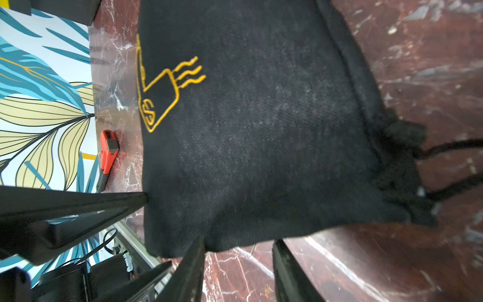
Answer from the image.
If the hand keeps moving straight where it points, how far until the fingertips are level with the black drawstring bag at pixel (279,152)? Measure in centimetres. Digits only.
1.5

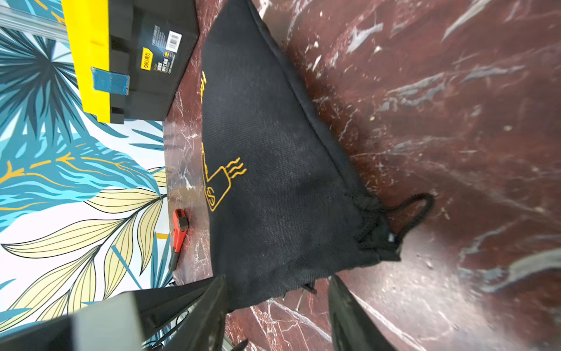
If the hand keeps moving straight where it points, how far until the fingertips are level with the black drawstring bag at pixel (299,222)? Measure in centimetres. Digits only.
4.3

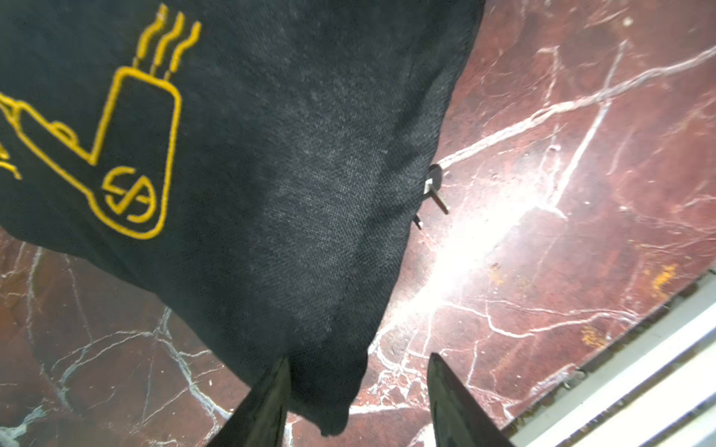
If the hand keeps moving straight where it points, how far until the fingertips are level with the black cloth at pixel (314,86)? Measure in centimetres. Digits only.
3.7

